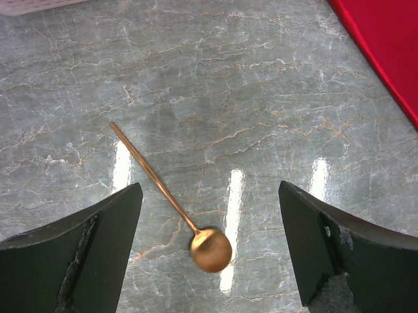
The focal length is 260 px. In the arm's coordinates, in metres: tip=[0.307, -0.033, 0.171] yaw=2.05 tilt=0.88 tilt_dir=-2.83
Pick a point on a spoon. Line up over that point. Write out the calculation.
Spoon: pixel (171, 199)
Spot straight below the gripper: (184, 170)
Gap right in the image ≈ -0.016 m
Gap up in the image ≈ -0.033 m
Image right, in the arm's axes = (cos(yaw), sin(yaw)) = (cos(2.05), sin(2.05)) = (-0.461, 0.887)
Image up, in the arm's axes = (-sin(yaw), cos(yaw)) = (-0.887, -0.461)
Move = gap right × image right + gap up × image up = -0.016 × (-0.461, 0.887) + (-0.033) × (-0.887, -0.461) = (0.037, 0.001) m
Target = tip + move = (0.307, -0.033) + (0.037, 0.001) = (0.344, -0.032) m
Distance to move = √(0.037² + 0.001²) = 0.037 m
Lined up before moving (within 0.02 m)? 0.037 ≥ 0.02, so no
